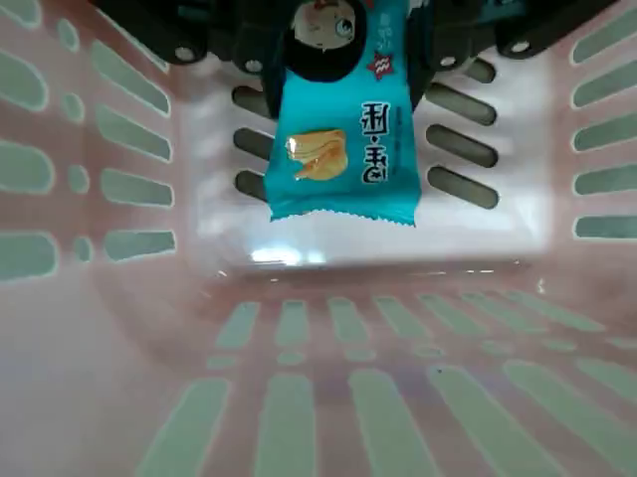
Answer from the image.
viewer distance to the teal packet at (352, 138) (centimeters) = 13
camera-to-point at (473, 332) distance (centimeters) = 11
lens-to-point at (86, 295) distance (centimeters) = 9
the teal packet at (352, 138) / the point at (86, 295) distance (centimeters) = 9
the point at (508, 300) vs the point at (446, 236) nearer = point at (508, 300)
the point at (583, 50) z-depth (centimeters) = 14
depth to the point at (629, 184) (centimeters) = 13
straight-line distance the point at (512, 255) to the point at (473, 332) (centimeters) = 8
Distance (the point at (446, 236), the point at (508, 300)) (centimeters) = 4
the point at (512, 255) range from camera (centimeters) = 17
